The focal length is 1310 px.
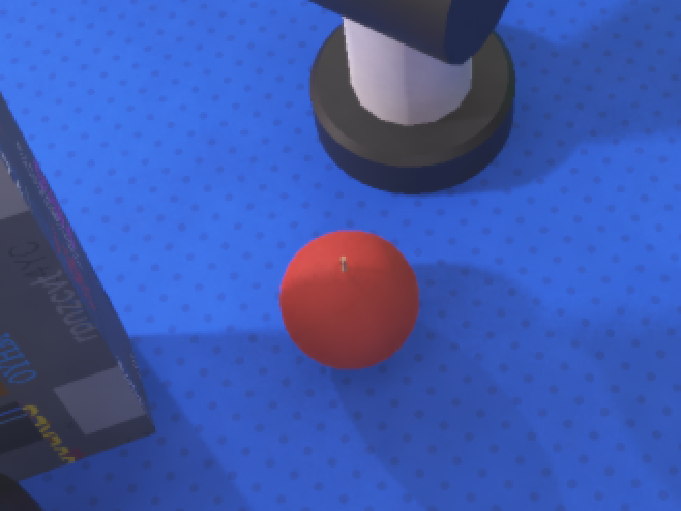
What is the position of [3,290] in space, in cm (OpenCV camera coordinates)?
(-12.4, 1.3, 48.8)

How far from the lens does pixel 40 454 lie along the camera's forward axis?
614 millimetres

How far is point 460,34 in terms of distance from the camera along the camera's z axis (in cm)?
57.9

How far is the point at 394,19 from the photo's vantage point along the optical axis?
57.3 cm

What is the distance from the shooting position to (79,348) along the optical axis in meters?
0.543

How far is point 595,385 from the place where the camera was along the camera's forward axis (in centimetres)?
63.1

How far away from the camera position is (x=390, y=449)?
24.57 inches

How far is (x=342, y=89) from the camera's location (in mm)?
683

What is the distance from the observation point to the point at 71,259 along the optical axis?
1.722 ft

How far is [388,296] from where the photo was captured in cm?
60.1
